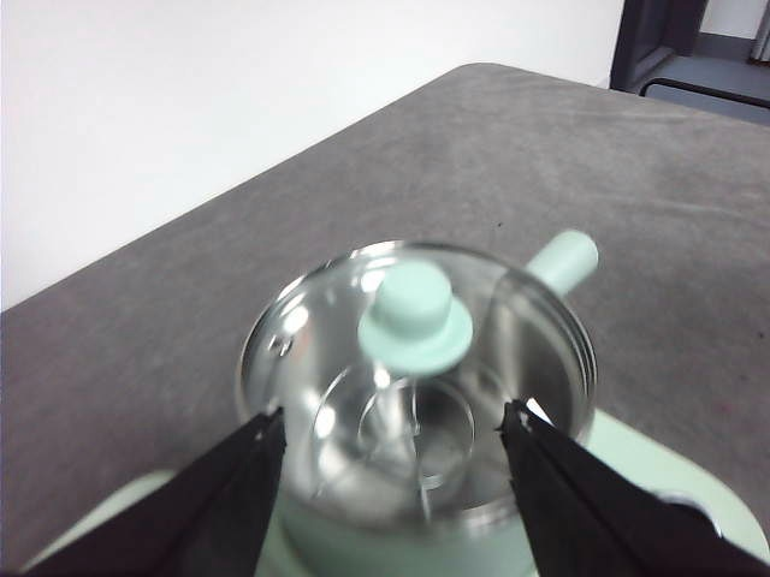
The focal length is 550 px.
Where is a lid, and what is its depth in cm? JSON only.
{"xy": [391, 354], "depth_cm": 22.7}
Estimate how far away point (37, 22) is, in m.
0.43
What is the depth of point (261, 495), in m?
0.10
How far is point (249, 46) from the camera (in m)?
0.58
